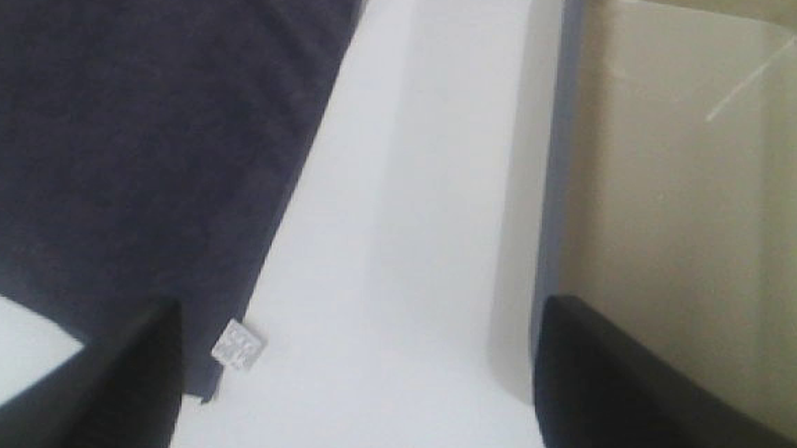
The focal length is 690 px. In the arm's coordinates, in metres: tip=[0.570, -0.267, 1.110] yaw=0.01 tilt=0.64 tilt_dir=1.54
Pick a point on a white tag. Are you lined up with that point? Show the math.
White tag: pixel (237, 348)
Where the gripper would land if it went straight down: (328, 360)
Gap right in the picture: about -0.062 m
Gap up in the picture: about 0.008 m
Picture right, in the arm's axes = (cos(yaw), sin(yaw)) = (cos(0.01), sin(0.01)) = (1.000, 0.010)
Picture up, in the arm's axes = (-sin(yaw), cos(yaw)) = (-0.010, 1.000)
Move = gap right * picture right + gap up * picture up = -0.062 * (1.000, 0.010) + 0.008 * (-0.010, 1.000) = (-0.062, 0.007) m
Goal = tip + move = (0.570, -0.267) + (-0.062, 0.007) = (0.508, -0.260) m
Length of the move = sqrt((-0.062)^2 + 0.007^2) = 0.062 m
Lined up (within 0.02 m)? 0.062 >= 0.02, so no
